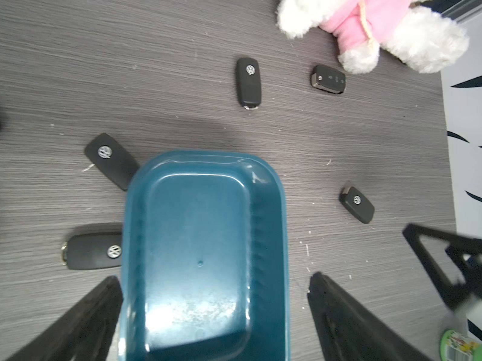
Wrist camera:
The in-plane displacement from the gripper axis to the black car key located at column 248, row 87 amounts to 5 cm right and 6 cm up.
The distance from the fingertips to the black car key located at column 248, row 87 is 26 cm.
